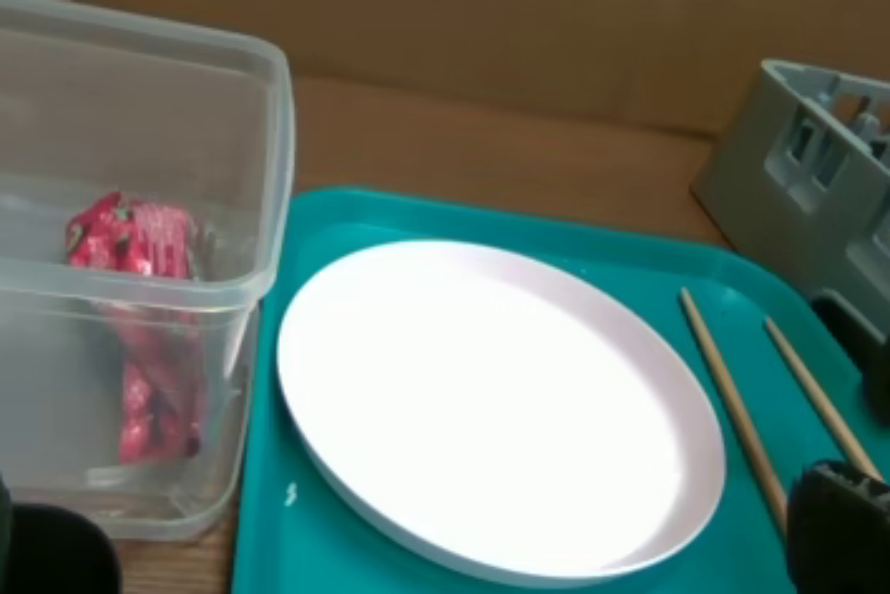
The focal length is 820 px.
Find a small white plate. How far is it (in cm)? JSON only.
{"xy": [504, 411], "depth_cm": 34.2}
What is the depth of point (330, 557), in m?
0.27
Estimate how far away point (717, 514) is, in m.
0.33
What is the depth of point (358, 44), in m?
0.61
